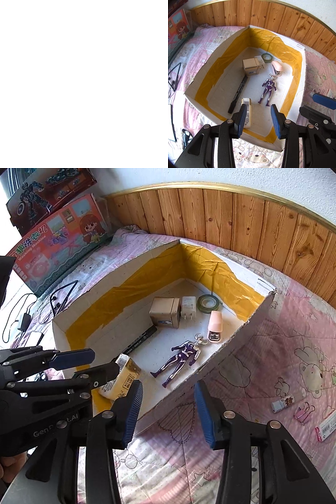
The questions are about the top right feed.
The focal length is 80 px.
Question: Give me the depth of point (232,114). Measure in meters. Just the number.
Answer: 0.227

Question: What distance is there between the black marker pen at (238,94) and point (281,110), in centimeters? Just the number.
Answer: 14.3

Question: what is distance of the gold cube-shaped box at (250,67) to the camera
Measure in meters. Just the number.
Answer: 0.251

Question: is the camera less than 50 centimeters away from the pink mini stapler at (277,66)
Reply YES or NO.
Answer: YES.

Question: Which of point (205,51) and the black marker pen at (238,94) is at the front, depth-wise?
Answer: black marker pen at (238,94)

